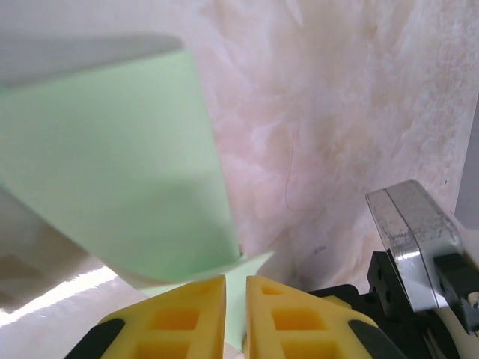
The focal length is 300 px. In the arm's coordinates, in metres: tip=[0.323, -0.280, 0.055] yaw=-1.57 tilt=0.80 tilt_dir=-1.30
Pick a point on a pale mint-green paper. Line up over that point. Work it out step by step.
Pale mint-green paper: pixel (108, 153)
Going straight down, the gripper lands at: (169, 247)
Offset right in the image ≈ -0.020 m
Offset up in the image ≈ 0.042 m
Image right, in the arm's axes = (cos(yaw), sin(yaw)) = (cos(-1.57), sin(-1.57)) = (0.001, -1.000)
Image up, in the arm's axes = (-sin(yaw), cos(yaw)) = (1.000, 0.001)
Move = offset right × image right + offset up × image up = -0.020 × (0.001, -1.000) + 0.042 × (1.000, 0.001) = (0.042, 0.020) m
Goal = tip + move = (0.323, -0.280) + (0.042, 0.020) = (0.365, -0.260) m
Length of the move = √(0.042² + 0.020²) = 0.047 m
Lined up already (within 0.02 m)? 0.047 ≥ 0.02, so no
